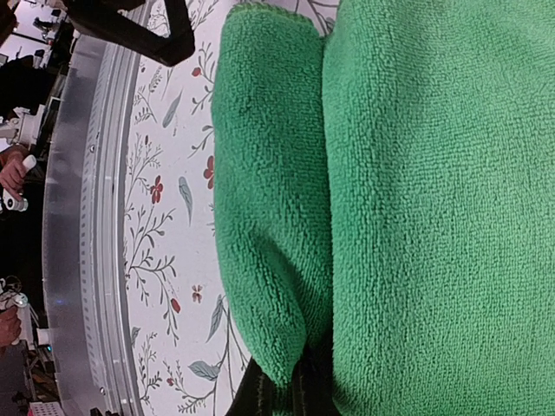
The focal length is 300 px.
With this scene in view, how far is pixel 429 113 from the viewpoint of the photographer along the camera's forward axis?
0.244 ft

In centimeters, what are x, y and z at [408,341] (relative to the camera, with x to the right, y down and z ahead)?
(3.6, 3.7, 7.0)

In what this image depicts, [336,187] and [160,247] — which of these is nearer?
[336,187]

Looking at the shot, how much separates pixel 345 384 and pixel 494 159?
75 millimetres

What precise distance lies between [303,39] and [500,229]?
8.4 centimetres

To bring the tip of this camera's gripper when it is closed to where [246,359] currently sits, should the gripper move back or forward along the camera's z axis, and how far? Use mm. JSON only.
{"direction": "forward", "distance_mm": 38}

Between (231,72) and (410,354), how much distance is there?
0.325 feet

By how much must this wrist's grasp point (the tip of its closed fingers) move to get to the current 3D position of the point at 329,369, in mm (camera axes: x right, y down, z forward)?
(14, -2, -14)

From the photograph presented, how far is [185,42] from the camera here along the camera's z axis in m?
0.114

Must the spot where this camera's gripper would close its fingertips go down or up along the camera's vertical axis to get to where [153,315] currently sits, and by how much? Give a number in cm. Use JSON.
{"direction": "down", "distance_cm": 2.5}

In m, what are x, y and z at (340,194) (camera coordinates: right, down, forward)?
(0.017, -0.003, 0.080)

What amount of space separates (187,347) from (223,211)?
0.378 ft

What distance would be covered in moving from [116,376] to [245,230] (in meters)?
0.265

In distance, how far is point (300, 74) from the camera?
8.7 centimetres

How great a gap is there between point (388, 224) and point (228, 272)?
0.048 meters

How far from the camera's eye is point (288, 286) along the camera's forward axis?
0.080m

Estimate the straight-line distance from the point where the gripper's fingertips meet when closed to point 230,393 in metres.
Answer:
0.070

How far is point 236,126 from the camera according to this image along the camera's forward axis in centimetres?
8.7

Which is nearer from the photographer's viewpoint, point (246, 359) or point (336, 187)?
point (336, 187)

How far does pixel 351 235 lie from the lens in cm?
7.6

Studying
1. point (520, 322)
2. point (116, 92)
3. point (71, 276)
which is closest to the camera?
point (520, 322)

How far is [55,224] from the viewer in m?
0.440

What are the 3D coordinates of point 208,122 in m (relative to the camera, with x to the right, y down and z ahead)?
(-0.041, -0.049, 0.165)

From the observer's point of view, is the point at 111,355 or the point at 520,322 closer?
the point at 520,322

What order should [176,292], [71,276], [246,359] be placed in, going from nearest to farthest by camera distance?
[246,359] → [176,292] → [71,276]

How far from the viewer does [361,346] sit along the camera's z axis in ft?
0.236

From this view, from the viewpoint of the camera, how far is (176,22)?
0.372 ft
